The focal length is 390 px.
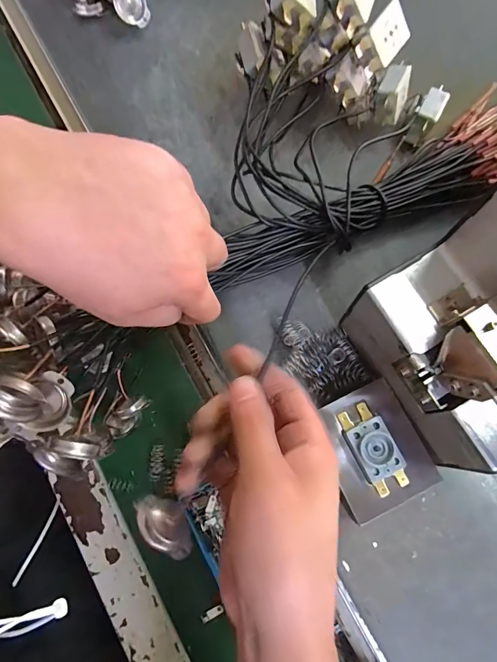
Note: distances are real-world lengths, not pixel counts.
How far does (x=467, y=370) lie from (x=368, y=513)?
0.115 meters

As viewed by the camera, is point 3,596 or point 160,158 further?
point 3,596

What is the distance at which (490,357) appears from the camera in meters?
0.198

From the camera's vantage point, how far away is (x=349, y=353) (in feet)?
0.968

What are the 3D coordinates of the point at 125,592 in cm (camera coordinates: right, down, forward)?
(-9.5, 20.3, 29.2)

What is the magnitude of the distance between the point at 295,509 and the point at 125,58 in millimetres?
414

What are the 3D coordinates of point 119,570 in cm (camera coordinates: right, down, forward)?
(-10.1, 18.8, 29.7)

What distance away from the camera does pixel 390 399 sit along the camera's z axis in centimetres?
26.9

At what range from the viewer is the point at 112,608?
0.291m

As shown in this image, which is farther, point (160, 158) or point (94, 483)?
point (94, 483)

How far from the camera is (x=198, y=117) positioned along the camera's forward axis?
0.358 metres

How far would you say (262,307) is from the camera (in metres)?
0.318

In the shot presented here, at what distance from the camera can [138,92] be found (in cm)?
37.1

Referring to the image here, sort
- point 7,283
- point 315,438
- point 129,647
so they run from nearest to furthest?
point 315,438 → point 7,283 → point 129,647

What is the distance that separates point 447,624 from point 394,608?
0.037 m

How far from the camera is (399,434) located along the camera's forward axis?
0.868 feet

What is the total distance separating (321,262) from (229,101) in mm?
173

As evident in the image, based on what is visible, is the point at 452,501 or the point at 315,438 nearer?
the point at 315,438

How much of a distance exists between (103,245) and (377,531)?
0.847 feet

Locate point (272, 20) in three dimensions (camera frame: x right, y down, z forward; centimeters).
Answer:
(1.7, -20.7, 27.3)

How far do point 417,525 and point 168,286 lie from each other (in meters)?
0.240

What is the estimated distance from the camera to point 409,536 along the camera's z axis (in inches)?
10.58

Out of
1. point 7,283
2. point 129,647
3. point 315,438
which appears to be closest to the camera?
point 315,438
